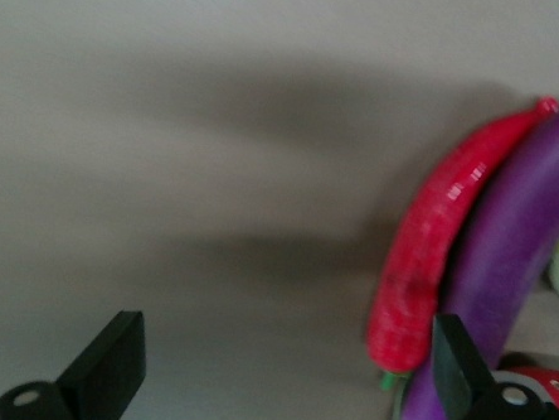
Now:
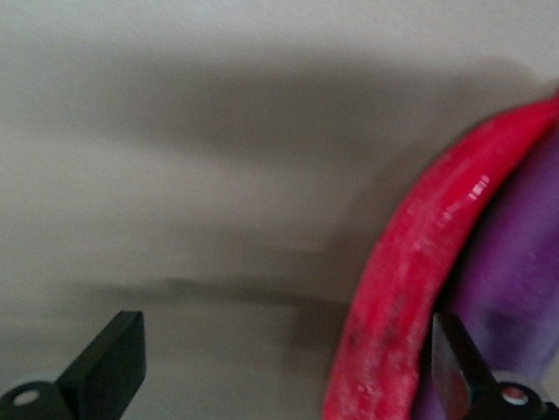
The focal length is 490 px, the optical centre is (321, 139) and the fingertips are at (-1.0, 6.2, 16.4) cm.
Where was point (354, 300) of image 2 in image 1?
[390, 250]
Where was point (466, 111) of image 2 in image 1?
[469, 116]
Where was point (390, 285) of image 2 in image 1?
[418, 238]
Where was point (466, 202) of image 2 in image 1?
[470, 182]
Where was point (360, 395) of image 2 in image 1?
[395, 316]
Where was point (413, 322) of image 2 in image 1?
[434, 262]
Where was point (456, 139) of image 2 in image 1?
[462, 136]
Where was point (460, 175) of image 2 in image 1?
[465, 163]
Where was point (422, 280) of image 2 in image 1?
[440, 235]
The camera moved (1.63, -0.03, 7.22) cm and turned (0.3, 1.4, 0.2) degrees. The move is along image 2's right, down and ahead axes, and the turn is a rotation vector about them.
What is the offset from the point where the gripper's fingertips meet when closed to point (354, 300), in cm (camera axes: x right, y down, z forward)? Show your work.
Same point in image 1: (390, 250)
Lens distortion: small
Without the rotation = (390, 250) rotated by (-0.3, -1.4, -0.2) degrees = (378, 252)
Parallax in y = 252 − 300 = -48 px
Pixels from centre = 252 − 139 = 113 px
Depth = (focal length × move down − pixels from centre × move ahead) / parallax = (490 × (-0.03) − 113 × 7.22) / (-48) = (-14.7 − 815.86) / (-48) = -830.56 / (-48) = 17.3 cm
Right of the camera = (x − centre x) × depth / focal length = (354 − 321) × 17.3 / 490 = 1.2 cm
Down from the camera = (y − centre y) × depth / focal length = (300 − 139) × 17.3 / 490 = 5.7 cm
From the fingertips = (right, down, depth) − fingertips = (1.2, 5.7, 17.3) − (-1.0, 6.2, 16.4) = (2.2, -0.5, 0.9) cm
Is that point where the fingertips would close? maybe
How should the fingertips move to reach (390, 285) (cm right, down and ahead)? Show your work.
Same point in image 1: (418, 238)
Lens distortion: small
Without the rotation = (418, 238) rotated by (-0.3, -1.4, -0.2) degrees = (406, 240)
Parallax in y = 240 − 285 = -45 px
Pixels from centre = 240 − 139 = 101 px
Depth = (focal length × move down − pixels from centre × move ahead) / parallax = (490 × (-0.03) − 101 × 7.22) / (-45) = (-14.7 − 729.22) / (-45) = -743.92 / (-45) = 16.5 cm
Right of the camera = (x − centre x) × depth / focal length = (390 − 321) × 16.5 / 490 = 2.3 cm
Down from the camera = (y − centre y) × depth / focal length = (285 − 139) × 16.5 / 490 = 4.9 cm
From the fingertips = (right, down, depth) − fingertips = (2.3, 4.9, 16.5) − (-1.0, 6.2, 16.4) = (3.3, -1.3, 0.1) cm
Is that point where the fingertips would close? maybe
